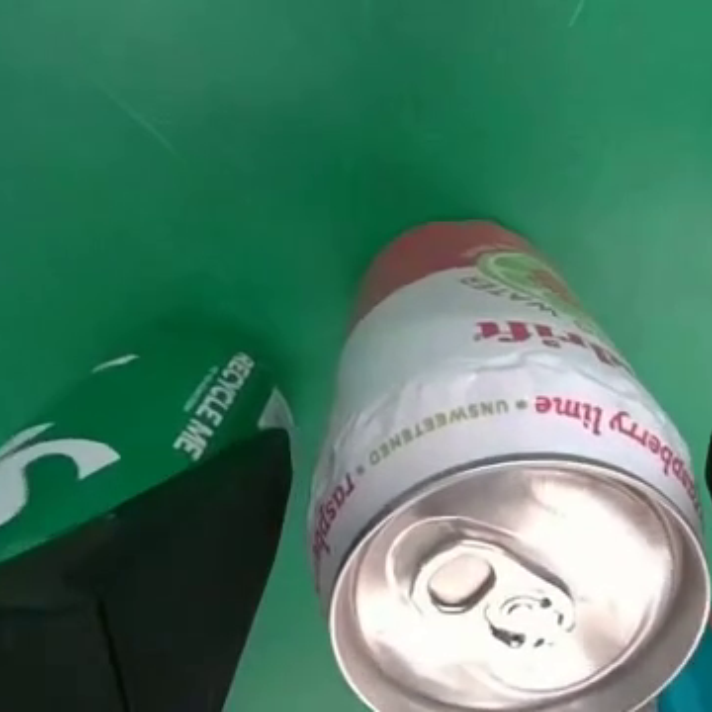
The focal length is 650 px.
Question: From the camera's view, which way should the gripper move to reach the green Sprite can seen at [121, 459]: right or left?
A. left B. right
Answer: A. left

Question: If the hand sits mid-frame, which side of it, right or left, has more room to spare because of the green Sprite can seen at [121, 459]?
A. right B. left
Answer: A. right

Question: Suppose the right side of the image were blacked out. Would the white-and-pink can seen at [505, 428] be hidden?
A. no B. yes
Answer: B. yes

